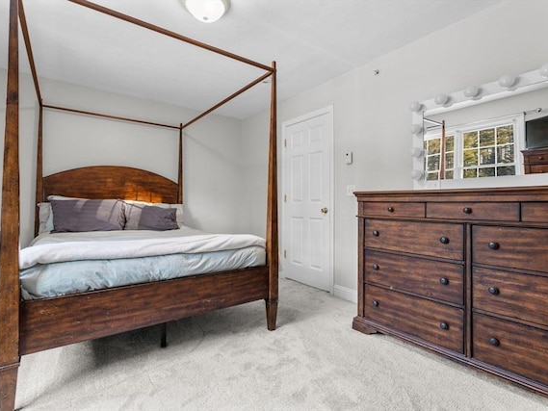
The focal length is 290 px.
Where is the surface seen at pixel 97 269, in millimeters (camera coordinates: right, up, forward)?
(-955, -344, 1525)

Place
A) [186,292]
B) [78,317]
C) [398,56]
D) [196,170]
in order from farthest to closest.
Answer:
[196,170]
[398,56]
[186,292]
[78,317]

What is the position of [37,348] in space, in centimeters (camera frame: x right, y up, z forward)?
(-114, -69, 134)

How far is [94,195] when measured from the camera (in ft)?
10.8

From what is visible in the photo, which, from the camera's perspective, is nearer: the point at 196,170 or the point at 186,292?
the point at 186,292

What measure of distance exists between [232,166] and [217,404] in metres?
3.59

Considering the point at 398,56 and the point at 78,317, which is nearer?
the point at 78,317

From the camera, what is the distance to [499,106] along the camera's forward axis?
2.05 metres

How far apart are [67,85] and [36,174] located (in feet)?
3.54

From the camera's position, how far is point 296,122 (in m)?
3.66

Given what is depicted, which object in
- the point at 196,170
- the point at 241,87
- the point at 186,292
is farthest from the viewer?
the point at 196,170

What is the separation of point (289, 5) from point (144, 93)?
7.52 feet

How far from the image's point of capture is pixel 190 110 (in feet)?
13.4

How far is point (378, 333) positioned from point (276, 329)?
2.44 ft

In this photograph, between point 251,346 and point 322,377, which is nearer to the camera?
point 322,377

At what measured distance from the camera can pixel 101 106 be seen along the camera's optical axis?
3.39 m

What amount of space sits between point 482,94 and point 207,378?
2597mm

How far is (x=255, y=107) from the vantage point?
4.07 meters

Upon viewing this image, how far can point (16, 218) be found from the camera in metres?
1.27

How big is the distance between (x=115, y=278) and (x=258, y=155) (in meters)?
3.03

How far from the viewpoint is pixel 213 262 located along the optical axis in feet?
6.30

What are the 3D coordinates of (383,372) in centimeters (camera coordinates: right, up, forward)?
(62, -95, 166)

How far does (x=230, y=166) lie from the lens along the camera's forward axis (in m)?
4.54
